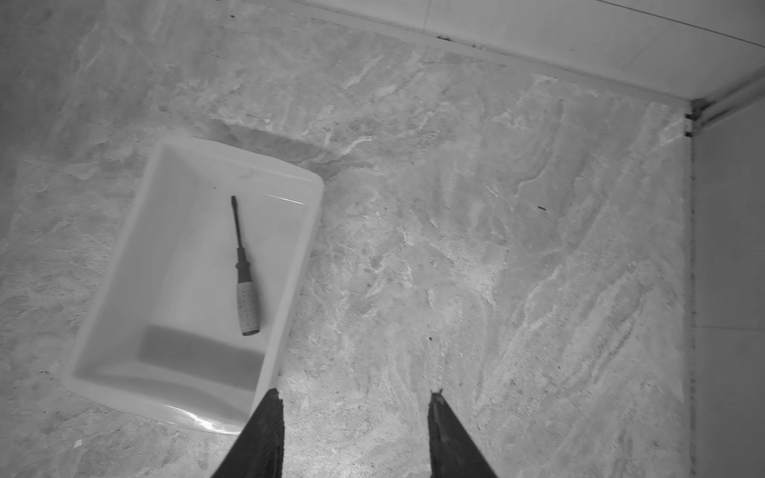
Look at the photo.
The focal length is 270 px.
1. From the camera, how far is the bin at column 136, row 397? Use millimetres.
about 239 mm
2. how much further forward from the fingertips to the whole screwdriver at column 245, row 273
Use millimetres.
about 214 mm
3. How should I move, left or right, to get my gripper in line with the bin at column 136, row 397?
left
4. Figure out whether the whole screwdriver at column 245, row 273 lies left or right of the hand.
left
